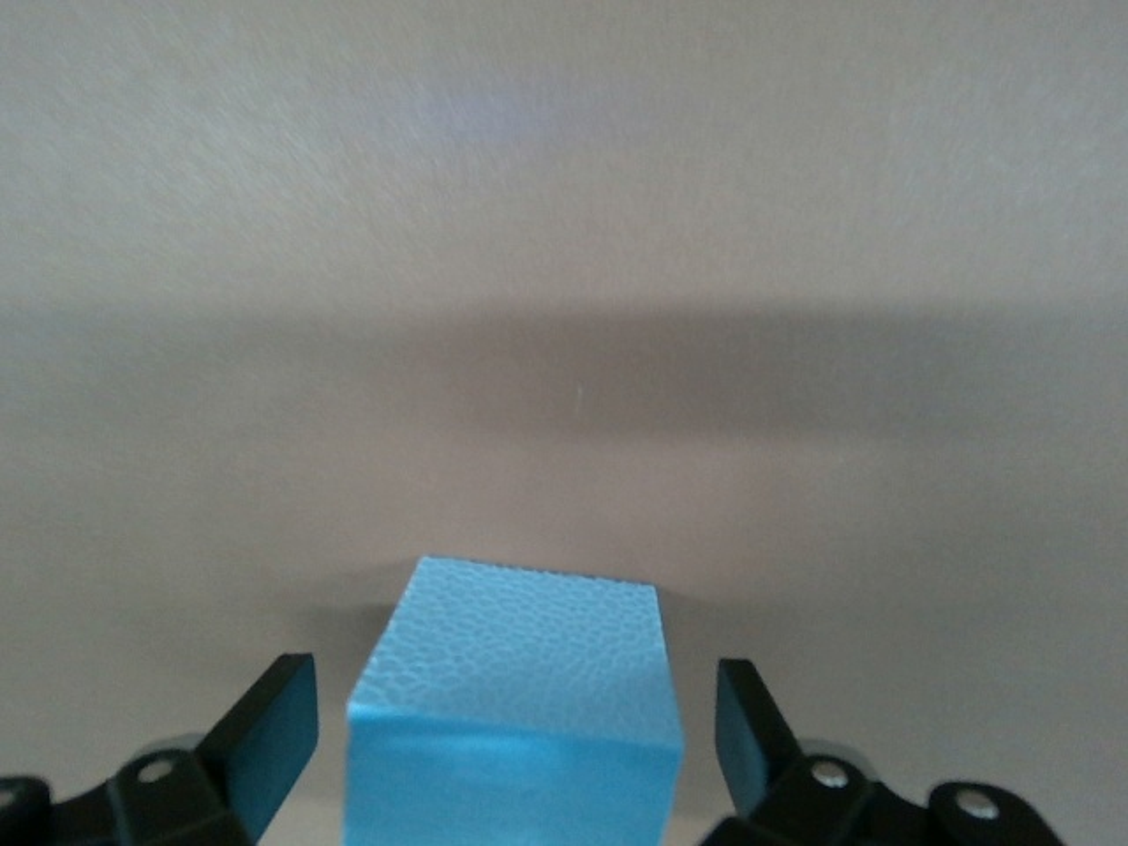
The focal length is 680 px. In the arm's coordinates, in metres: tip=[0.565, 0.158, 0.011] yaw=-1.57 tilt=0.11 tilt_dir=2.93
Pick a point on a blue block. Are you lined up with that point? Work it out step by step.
Blue block: pixel (510, 697)
Where the gripper would land: (523, 674)
Gap right in the picture ≈ 0.000 m
Gap up in the picture ≈ 0.016 m, ignoring height (the point only appears below the landing spot because of the viewpoint)
Picture right, in the arm's axes = (cos(yaw), sin(yaw)) = (cos(-1.57), sin(-1.57)) = (0.001, -1.000)
Picture up, in the arm's axes = (-sin(yaw), cos(yaw)) = (1.000, 0.001)
Move = gap right · picture right + gap up · picture up = 0.000 · (0.001, -1.000) + 0.016 · (1.000, 0.001) = (0.016, 0.000) m
New position = tip + move = (0.565, 0.158) + (0.016, 0.000) = (0.581, 0.158) m
Distance to move = √(0.016² + 0.000²) = 0.016 m
Lined up (within 0.02 m)? 0.016 < 0.02, so yes
